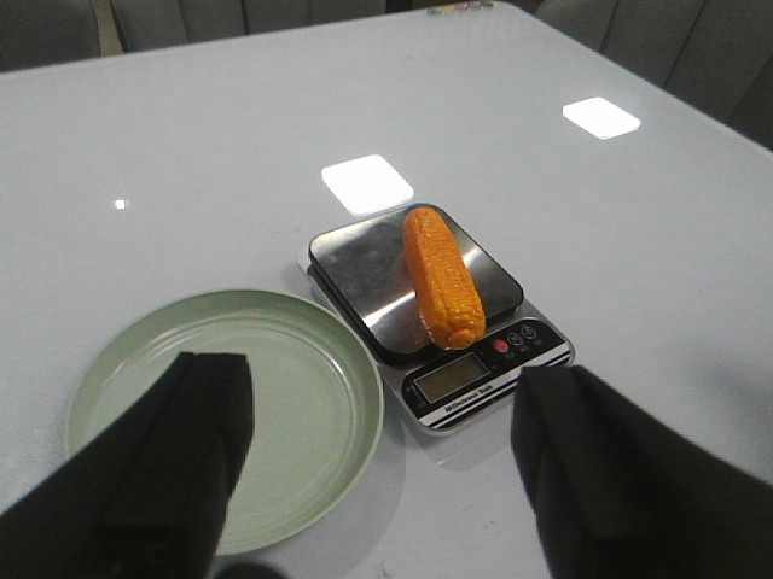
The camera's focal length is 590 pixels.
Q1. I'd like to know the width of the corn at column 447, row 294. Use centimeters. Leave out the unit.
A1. 3.9

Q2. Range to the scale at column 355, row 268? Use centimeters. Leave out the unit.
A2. 46.6

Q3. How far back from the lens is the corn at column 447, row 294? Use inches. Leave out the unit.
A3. 15.8

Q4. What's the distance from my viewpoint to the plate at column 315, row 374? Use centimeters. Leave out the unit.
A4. 42.7

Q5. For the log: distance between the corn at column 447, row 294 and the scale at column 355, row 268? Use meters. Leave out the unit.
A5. 0.093

